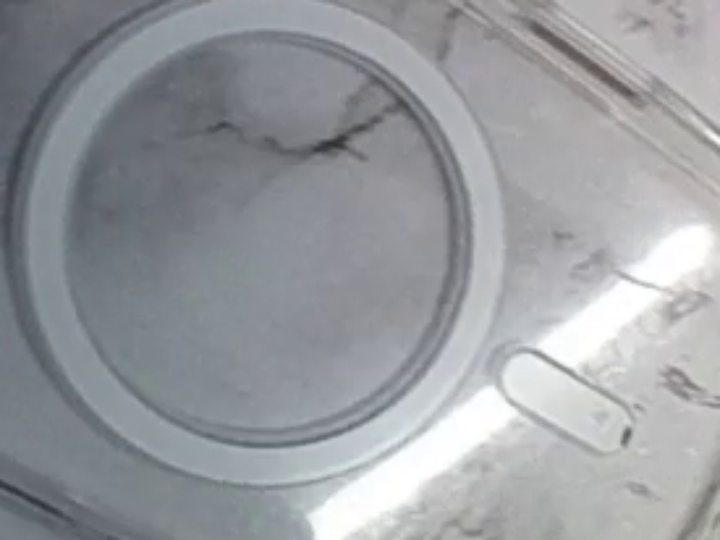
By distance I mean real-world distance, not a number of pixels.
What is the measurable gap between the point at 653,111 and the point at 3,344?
0.283 ft

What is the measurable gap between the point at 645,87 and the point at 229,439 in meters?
0.070

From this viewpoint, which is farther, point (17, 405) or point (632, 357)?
point (632, 357)

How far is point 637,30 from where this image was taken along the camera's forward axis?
113mm

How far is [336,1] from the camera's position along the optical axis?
101 mm

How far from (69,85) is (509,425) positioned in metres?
0.065

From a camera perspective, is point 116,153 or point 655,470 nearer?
point 116,153

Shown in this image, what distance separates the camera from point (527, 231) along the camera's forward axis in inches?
4.23

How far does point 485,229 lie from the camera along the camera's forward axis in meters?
0.106

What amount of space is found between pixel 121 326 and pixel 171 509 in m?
0.021

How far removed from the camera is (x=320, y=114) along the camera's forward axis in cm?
10.0

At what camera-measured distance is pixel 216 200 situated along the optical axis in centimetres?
9.6

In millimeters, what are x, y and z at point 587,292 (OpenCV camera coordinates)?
(29, 3, 110)

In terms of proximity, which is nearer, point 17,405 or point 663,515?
point 17,405

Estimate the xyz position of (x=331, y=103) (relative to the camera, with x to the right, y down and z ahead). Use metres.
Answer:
(-0.003, -0.019, 0.100)

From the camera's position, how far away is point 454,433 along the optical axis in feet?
0.343

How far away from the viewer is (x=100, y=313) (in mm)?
93

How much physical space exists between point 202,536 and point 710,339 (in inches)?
2.83

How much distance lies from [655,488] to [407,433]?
3.8 centimetres

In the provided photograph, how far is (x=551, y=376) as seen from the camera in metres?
0.108

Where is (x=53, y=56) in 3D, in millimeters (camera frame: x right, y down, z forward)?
(-33, -24, 91)
